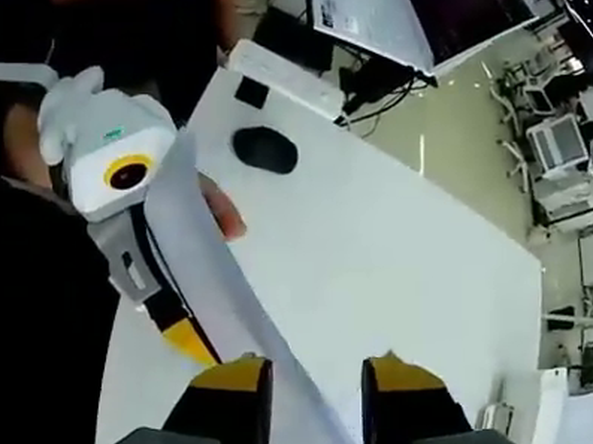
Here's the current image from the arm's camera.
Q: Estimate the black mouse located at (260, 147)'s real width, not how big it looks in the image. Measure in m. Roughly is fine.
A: Best guess: 0.06 m.
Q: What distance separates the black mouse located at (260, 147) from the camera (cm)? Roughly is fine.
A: Looks like 45 cm.
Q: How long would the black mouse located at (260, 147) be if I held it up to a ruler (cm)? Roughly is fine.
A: 10 cm end to end.
